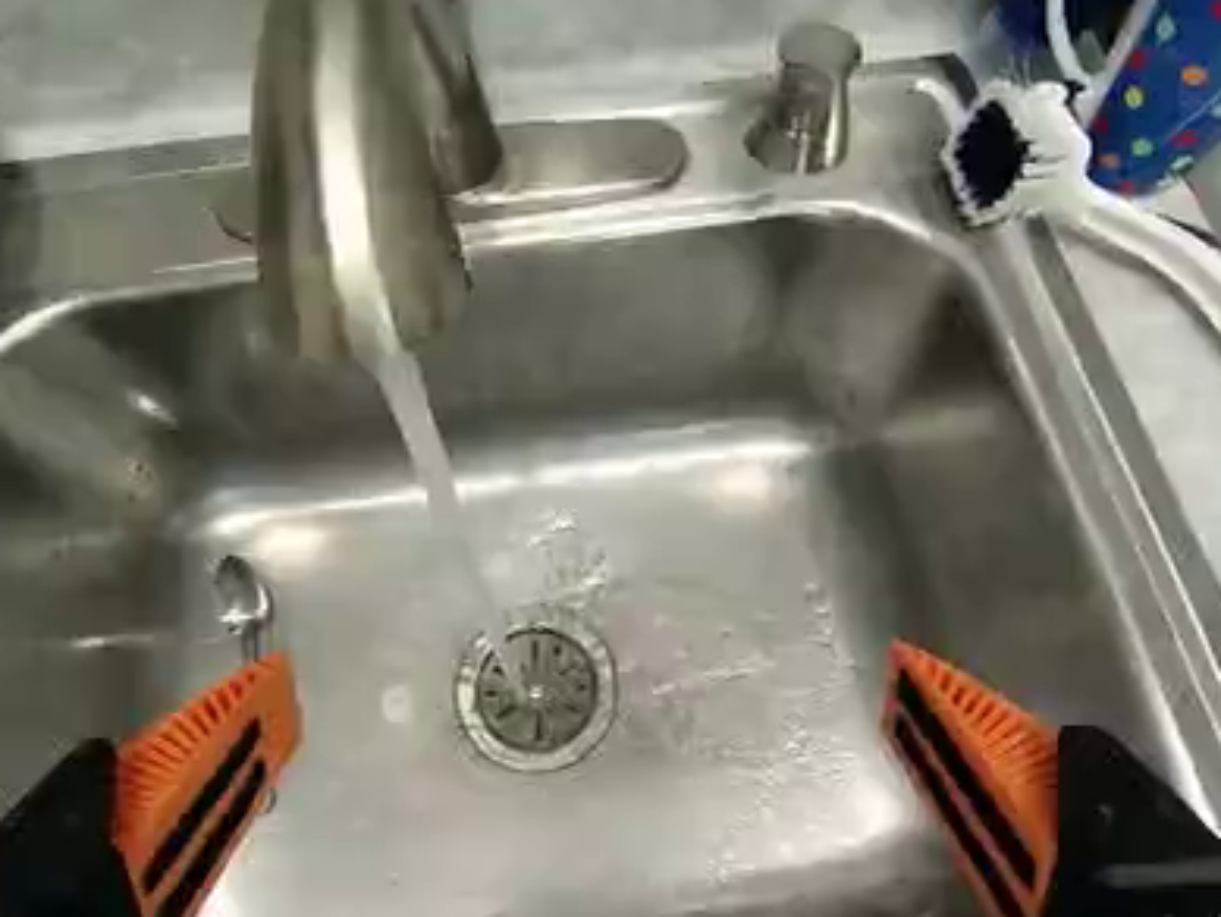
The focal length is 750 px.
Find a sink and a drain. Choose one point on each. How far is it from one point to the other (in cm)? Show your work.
Sink: pixel (779, 591), depth ≈ 53.9 cm
Drain: pixel (532, 692), depth ≈ 52.5 cm
Gap across the image ≈ 19.0 cm
Depth gap = 53.9 - 52.5 = 1.4 cm
Distance = √(gap across the image² + depth gap²) = √(19.0² + 1.4²) = 19.1 cm
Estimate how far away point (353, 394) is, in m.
0.491
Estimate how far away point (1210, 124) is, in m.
0.357
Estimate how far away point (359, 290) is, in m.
0.172
